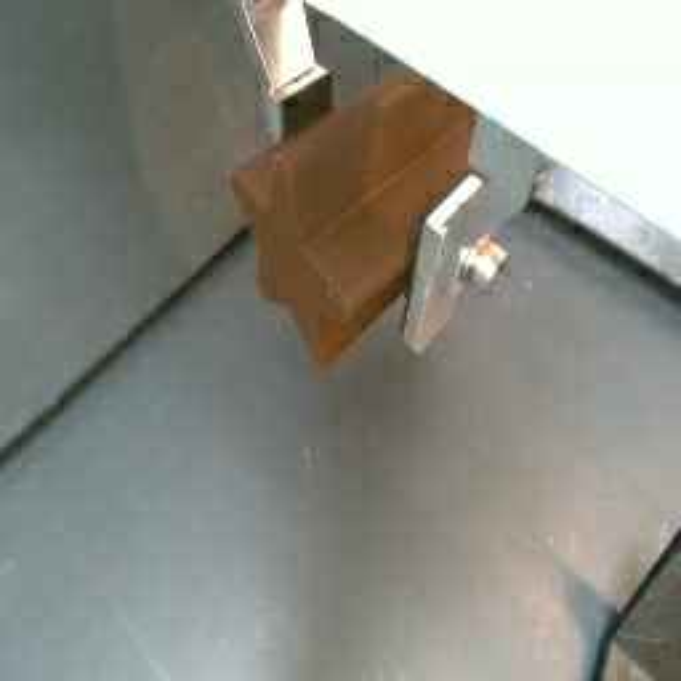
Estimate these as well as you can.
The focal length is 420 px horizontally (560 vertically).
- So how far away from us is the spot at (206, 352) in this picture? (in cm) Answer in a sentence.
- The spot at (206, 352) has a depth from the camera of 19.4 centimetres.
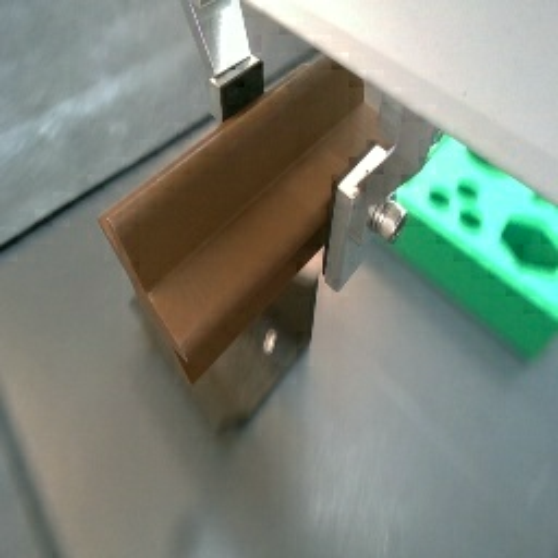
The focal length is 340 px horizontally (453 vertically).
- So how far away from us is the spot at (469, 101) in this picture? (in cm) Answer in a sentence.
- The spot at (469, 101) has a depth from the camera of 6.2 centimetres.
